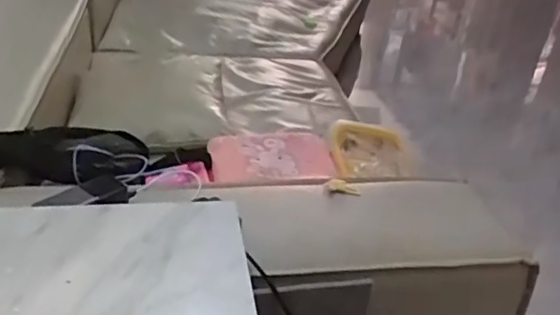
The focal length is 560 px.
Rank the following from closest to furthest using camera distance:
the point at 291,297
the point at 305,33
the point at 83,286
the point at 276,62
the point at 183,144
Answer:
1. the point at 83,286
2. the point at 291,297
3. the point at 183,144
4. the point at 276,62
5. the point at 305,33

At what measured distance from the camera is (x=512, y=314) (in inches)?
34.17

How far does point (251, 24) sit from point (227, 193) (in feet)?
5.328

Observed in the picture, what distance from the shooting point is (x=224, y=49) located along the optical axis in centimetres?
218.2

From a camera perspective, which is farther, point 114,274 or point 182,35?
point 182,35

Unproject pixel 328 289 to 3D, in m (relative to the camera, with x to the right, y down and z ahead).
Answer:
(0.063, 0.172, 0.727)

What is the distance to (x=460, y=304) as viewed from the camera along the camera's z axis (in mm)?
852

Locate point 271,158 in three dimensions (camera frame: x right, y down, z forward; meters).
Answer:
(-0.018, 0.002, 1.125)

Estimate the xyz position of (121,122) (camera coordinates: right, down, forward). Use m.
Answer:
(-0.527, -0.116, 1.843)

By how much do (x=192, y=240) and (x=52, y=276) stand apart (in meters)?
0.163

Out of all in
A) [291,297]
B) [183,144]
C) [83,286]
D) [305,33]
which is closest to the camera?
[83,286]

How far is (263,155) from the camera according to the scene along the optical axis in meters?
1.122

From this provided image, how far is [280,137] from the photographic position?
117.3cm

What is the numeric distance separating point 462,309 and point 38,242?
0.615 meters

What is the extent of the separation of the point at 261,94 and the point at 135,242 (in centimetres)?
100.6

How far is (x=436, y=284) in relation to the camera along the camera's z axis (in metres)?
0.828

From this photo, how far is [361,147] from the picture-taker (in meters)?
1.322

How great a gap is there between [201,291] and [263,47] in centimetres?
160.2

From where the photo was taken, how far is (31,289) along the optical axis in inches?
23.10

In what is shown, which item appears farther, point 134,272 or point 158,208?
point 158,208

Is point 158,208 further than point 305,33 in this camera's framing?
No

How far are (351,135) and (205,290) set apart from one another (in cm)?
77.5

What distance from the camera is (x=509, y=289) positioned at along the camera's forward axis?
84.5 centimetres
